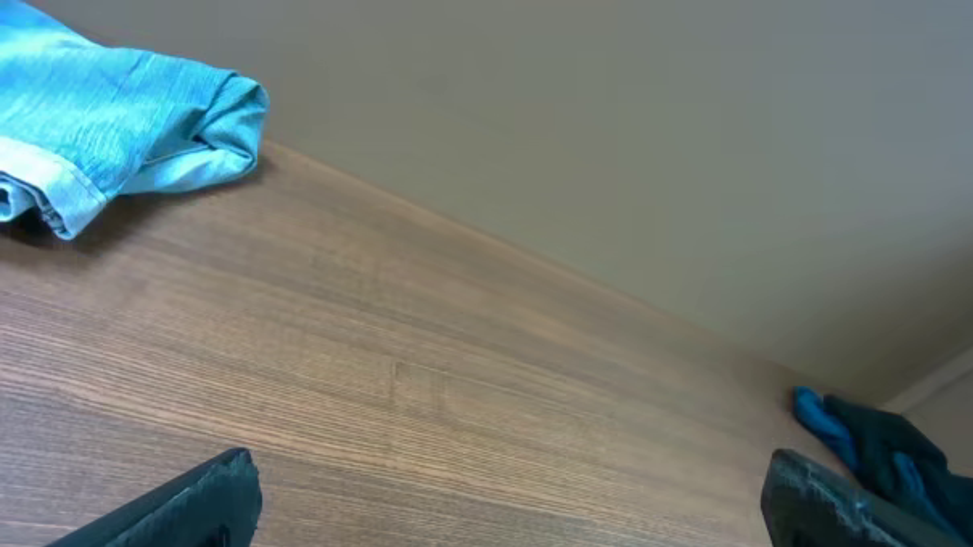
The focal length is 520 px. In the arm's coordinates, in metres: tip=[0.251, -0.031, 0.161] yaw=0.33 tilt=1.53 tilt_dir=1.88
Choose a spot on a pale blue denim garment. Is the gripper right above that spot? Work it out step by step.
Pale blue denim garment: pixel (131, 121)
Where the gripper would land: below the picture
Gap right in the picture ≈ -0.230 m
Gap up in the picture ≈ 0.291 m
Picture right, in the arm's axes = (cos(yaw), sin(yaw)) = (cos(0.33), sin(0.33)) = (0.946, 0.324)
Picture up, in the arm's axes = (-sin(yaw), cos(yaw)) = (-0.324, 0.946)
Move = gap right × picture right + gap up × picture up = -0.230 × (0.946, 0.324) + 0.291 × (-0.324, 0.946) = (-0.312, 0.201) m
Target = tip + move = (0.251, -0.031) + (-0.312, 0.201) = (-0.061, 0.170) m
Distance to move = √((-0.312)² + 0.201²) = 0.371 m
Lined up (within 0.02 m)? 0.371 ≥ 0.02, so no
